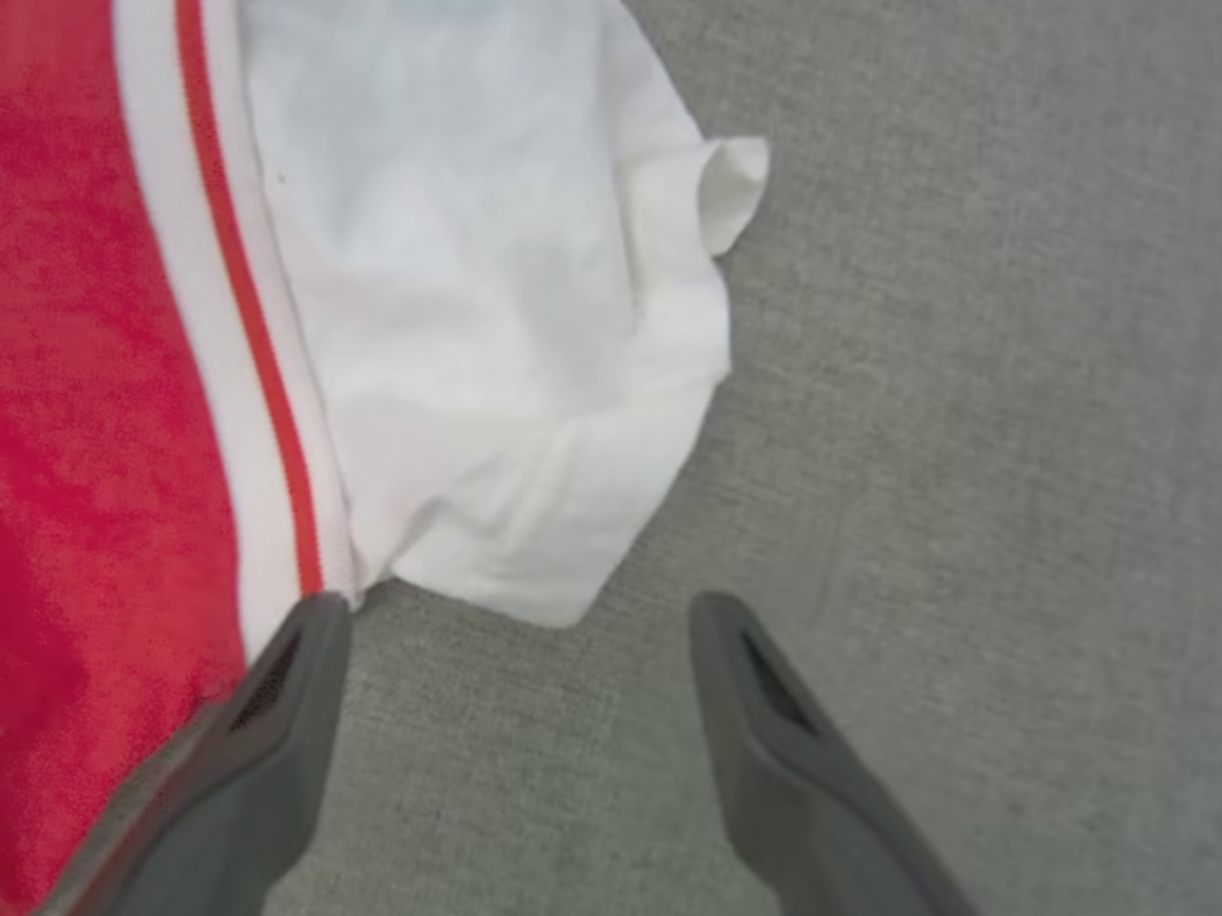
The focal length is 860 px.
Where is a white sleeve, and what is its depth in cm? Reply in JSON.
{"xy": [474, 296], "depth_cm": 12.5}
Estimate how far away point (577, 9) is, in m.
0.133
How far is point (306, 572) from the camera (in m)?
0.129
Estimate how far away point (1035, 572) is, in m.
0.162
